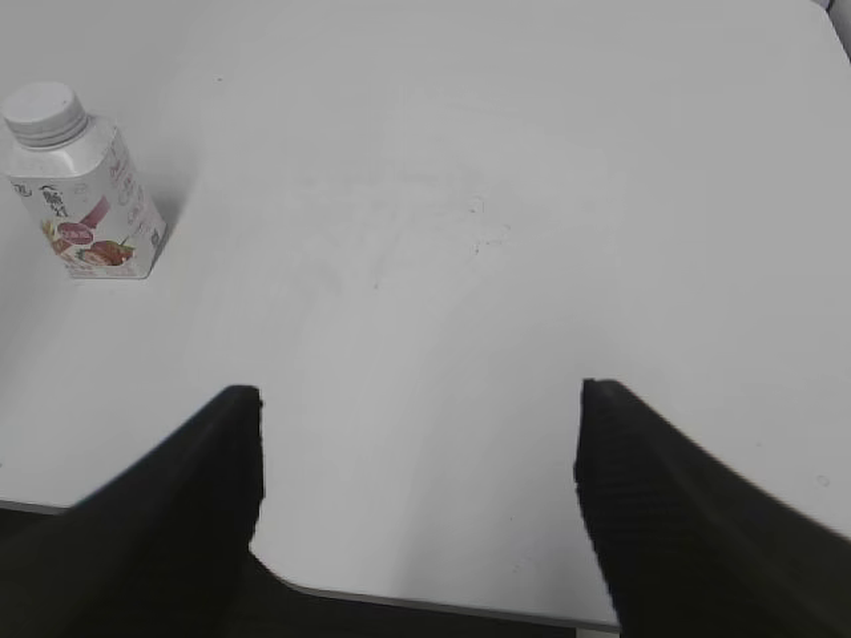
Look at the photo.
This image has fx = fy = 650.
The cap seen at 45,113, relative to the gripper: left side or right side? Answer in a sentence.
To reach the cap seen at 45,113, the hand has to go left.
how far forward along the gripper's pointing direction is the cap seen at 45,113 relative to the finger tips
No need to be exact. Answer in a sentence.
Looking down the gripper's axis, the fingertips are behind the cap seen at 45,113 by 27cm.
